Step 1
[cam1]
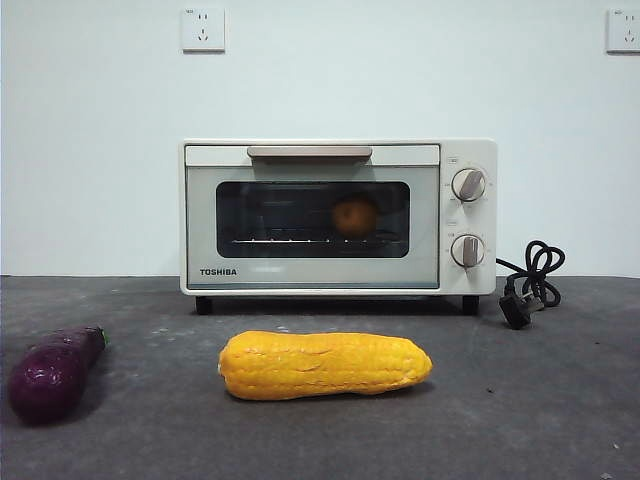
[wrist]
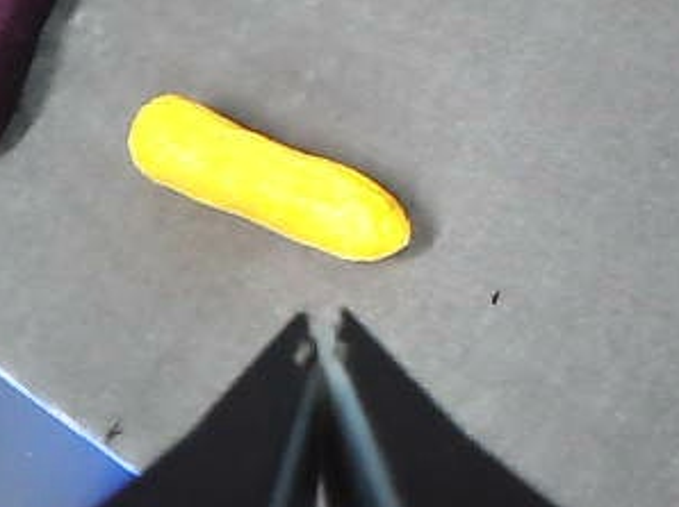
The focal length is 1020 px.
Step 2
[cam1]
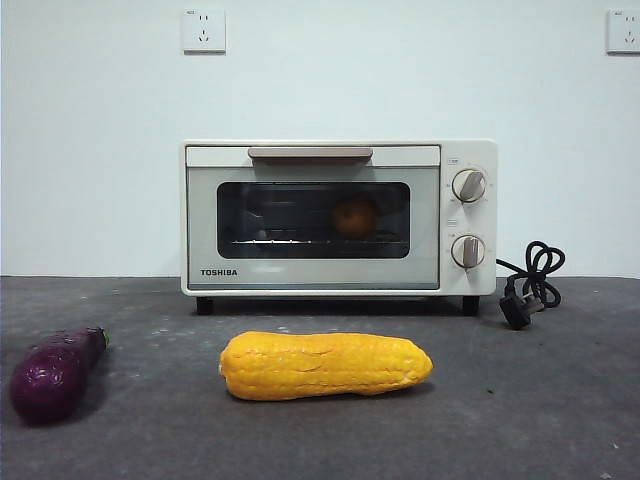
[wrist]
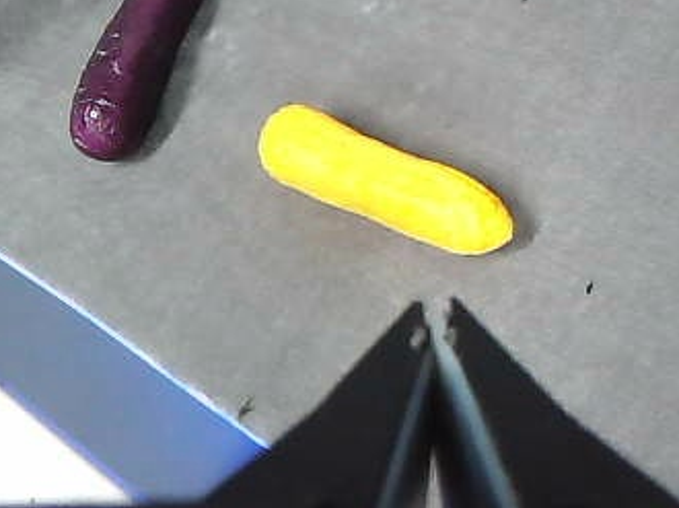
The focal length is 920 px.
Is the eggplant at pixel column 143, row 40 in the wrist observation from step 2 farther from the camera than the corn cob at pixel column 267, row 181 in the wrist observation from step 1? Yes.
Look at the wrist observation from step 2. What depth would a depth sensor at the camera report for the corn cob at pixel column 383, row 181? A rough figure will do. 16 inches.
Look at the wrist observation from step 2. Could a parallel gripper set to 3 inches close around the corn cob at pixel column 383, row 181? Yes.
